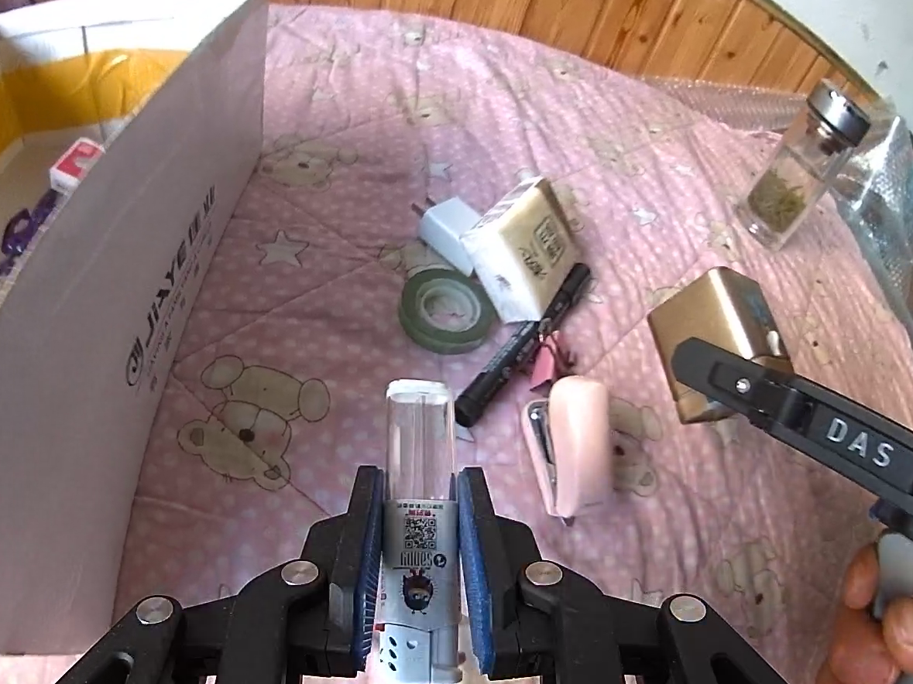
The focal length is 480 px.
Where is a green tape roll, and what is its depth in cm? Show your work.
Position in the image: (446, 312)
Edges: (403, 286), (488, 337)
Span in the image = sqrt((488 - 403)**2 + (337 - 286)**2) = 99 px
Actual span ~ 5.0 cm
Depth = focal length * actual span / span in the image = 480 * 5.0 / 99 = 24.2 cm
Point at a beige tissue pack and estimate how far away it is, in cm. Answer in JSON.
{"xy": [527, 248], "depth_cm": 22.9}
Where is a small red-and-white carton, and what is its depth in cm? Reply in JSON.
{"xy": [74, 165], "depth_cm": 21.5}
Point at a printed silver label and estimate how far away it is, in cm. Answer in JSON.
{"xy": [420, 557], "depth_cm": 10.6}
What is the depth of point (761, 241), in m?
0.38
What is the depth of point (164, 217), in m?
0.15
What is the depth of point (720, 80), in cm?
51.0
